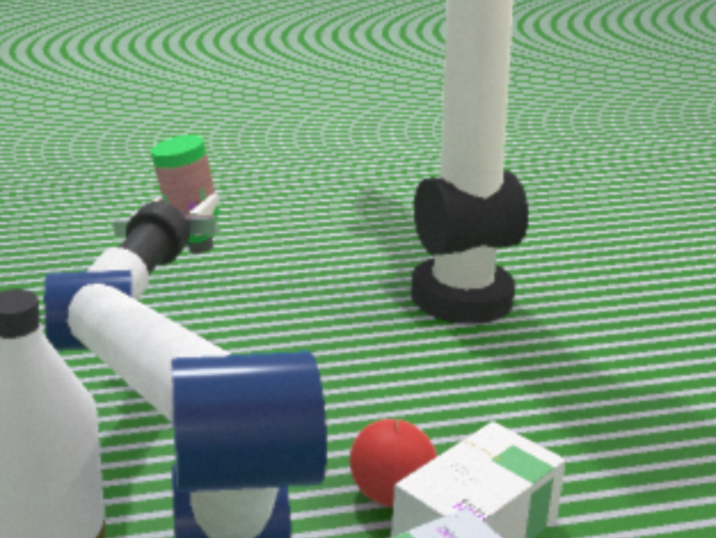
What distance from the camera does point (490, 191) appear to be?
1.13m

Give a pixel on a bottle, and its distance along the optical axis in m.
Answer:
(186, 179), 1.023 m

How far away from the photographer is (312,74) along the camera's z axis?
2146mm

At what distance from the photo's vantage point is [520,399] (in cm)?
104.2

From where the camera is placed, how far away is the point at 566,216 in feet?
4.85

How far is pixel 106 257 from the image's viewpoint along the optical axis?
888mm

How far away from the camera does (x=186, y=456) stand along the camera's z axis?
49.6 centimetres

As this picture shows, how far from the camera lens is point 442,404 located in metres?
1.02

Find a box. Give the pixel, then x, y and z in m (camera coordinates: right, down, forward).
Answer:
(486, 484), at (0.097, 0.170, 0.816)

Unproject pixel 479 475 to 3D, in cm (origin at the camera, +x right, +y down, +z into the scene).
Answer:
(9.3, 16.5, 82.5)

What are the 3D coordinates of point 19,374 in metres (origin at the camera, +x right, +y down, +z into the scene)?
(-0.190, 0.061, 0.524)

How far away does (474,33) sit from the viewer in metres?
1.06
